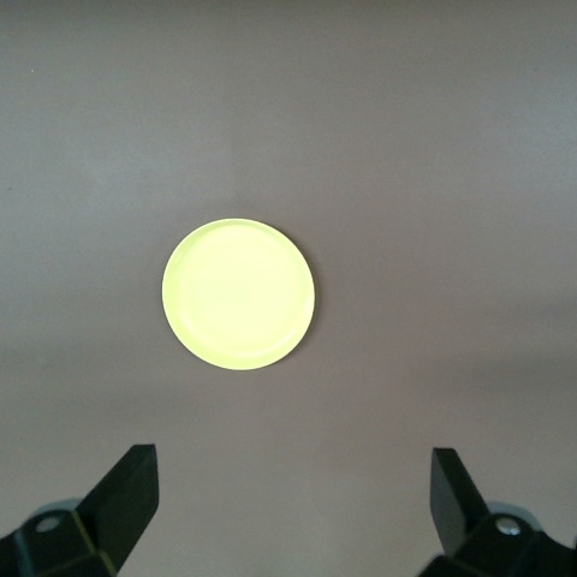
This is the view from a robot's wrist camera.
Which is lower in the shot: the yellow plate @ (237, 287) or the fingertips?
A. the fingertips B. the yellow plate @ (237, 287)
A. the fingertips
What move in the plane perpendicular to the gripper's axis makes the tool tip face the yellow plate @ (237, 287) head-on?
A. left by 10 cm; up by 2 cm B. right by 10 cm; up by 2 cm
A. left by 10 cm; up by 2 cm
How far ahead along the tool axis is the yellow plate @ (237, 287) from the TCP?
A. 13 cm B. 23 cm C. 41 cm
C. 41 cm
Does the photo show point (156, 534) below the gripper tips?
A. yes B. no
A. yes
